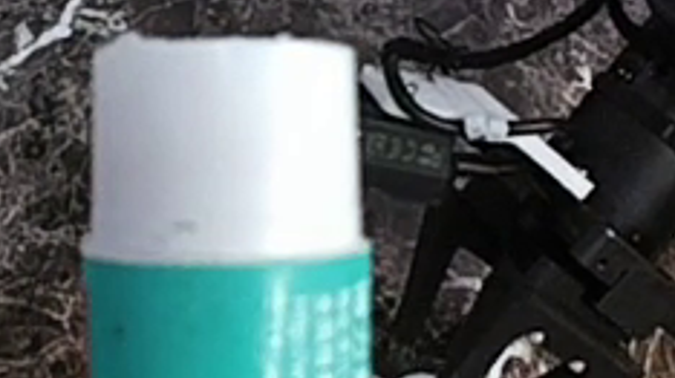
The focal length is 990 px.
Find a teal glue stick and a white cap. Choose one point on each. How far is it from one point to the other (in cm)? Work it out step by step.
Teal glue stick: at (226, 258), depth ≈ 7.0 cm
White cap: at (220, 139), depth ≈ 7.1 cm
Offset across the image ≈ 0.8 cm
Depth offset = 7.1 - 7.0 = 0.1 cm
Total distance = sqrt(offset across the image^2 + depth offset^2) = sqrt(0.8^2 + 0.1^2) = 0.8 cm
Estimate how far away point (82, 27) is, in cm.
41.6
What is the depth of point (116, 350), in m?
0.072
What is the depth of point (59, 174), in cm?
36.8
